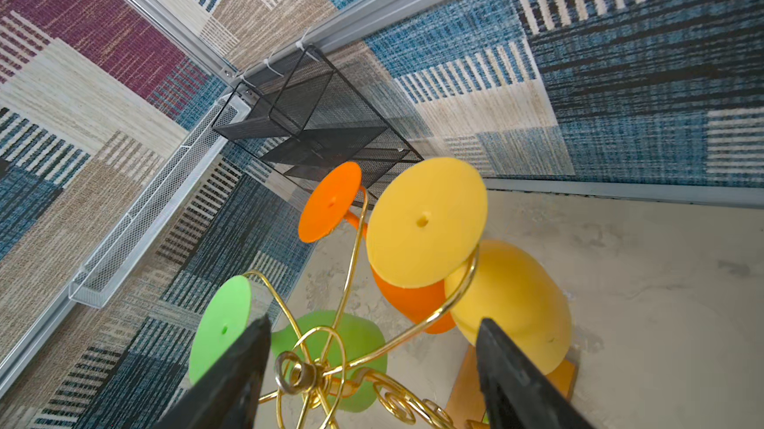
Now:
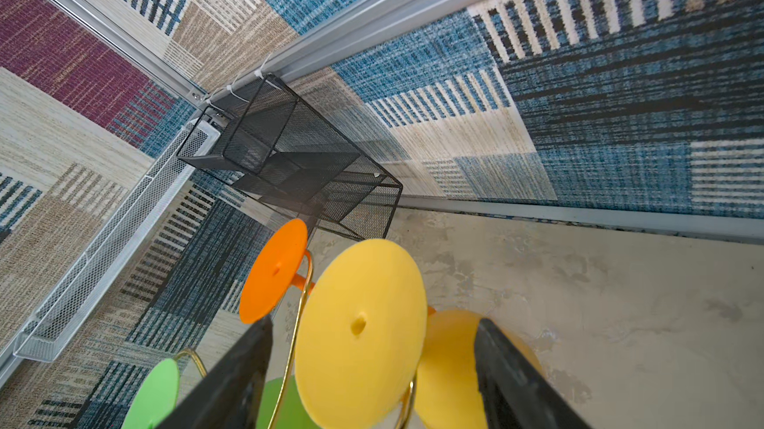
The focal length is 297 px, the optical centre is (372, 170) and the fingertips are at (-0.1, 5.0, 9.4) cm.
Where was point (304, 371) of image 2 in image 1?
[377, 254]
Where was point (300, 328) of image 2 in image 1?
[369, 230]
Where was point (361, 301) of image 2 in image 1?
[424, 204]
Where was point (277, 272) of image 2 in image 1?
[332, 205]
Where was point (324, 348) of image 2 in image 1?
[393, 238]
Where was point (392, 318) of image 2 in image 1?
[453, 214]
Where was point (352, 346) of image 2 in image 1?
[417, 235]
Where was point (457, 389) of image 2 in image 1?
[497, 293]
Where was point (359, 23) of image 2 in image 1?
out of view
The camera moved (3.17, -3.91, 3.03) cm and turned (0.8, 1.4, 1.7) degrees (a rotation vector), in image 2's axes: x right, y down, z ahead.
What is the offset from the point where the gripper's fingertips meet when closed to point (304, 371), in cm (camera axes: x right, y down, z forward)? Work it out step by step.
In image 1: (377, 254)
Lens distortion: small
Corrected for the turn = (377, 254) rotated by (-0.8, -1.4, -1.7) degrees = (372, 258)
Disparity in y = 258 - 371 = -113 px
Pixels from centre = 258 - 170 = 88 px
Depth = (focal length × move down - pixels from centre × move ahead) / disparity = (297 × (-3.91) - 88 × 3.03) / (-113) = (-1161.27 - 266.64) / (-113) = -1427.91 / (-113) = 12.6 cm
Right of the camera ≈ -2.9 cm
Down from the camera ≈ 8.0 cm
Offset = (right, down, depth) - fingertips = (-2.9, 8.0, 12.6) - (-0.1, 5.0, 9.4) = (-2.8, 3.0, 3.2) cm
Between the fingers? no
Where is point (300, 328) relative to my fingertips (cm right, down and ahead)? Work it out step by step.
In image 1: (369, 230)
Lens distortion: small
Corrected for the turn = (369, 230) rotated by (-0.8, -1.4, -1.7) degrees = (364, 235)
Disparity in y = 235 - 328 = -93 px
Pixels from centre = 235 - 170 = 65 px
Depth = (focal length × move down - pixels from centre × move ahead) / disparity = (297 × (-3.91) - 65 × 3.03) / (-93) = (-1161.27 - 196.95) / (-93) = -1358.22 / (-93) = 14.6 cm
Right of the camera ≈ -3.6 cm
Down from the camera ≈ 7.3 cm
Offset = (right, down, depth) - fingertips = (-3.6, 7.3, 14.6) - (-0.1, 5.0, 9.4) = (-3.5, 2.3, 5.2) cm
Between the fingers? no
